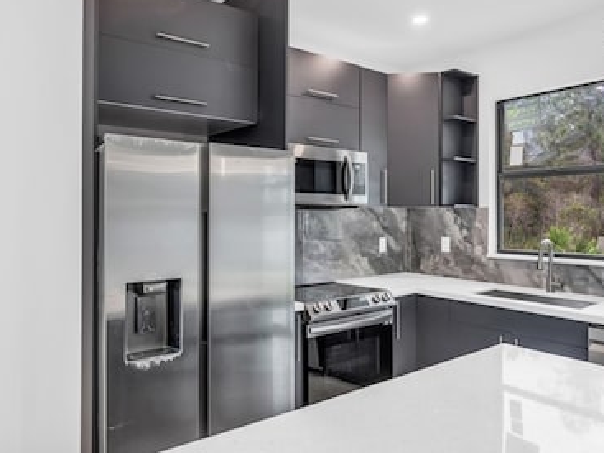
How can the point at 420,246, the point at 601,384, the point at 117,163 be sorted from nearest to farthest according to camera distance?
the point at 601,384 → the point at 117,163 → the point at 420,246

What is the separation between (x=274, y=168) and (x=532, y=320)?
1.63 meters

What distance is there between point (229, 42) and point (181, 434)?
185 centimetres

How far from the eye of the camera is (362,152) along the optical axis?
10.9 feet

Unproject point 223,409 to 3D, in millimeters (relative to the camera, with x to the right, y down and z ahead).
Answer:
(-347, 805, 2271)

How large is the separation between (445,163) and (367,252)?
907 millimetres

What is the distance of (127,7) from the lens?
2.22 metres

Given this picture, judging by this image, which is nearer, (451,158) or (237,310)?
(237,310)

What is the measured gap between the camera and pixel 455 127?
362 cm

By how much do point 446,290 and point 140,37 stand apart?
232 cm

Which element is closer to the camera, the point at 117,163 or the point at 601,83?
the point at 117,163

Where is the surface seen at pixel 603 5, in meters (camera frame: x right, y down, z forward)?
(1.75, -1.28, 2.86)

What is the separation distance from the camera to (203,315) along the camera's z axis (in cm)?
221

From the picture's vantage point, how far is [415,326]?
335 cm

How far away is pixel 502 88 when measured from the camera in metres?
3.51

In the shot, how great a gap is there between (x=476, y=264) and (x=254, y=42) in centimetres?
225

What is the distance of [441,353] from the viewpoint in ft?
10.5

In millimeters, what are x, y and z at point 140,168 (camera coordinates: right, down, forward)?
(-636, -230, 2010)

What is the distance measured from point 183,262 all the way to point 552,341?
1.94 m

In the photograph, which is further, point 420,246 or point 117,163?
point 420,246

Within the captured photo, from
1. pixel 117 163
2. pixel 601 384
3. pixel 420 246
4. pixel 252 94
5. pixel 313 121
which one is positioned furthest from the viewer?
pixel 420 246

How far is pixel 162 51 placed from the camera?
2.34 meters

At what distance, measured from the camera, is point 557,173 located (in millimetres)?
3283
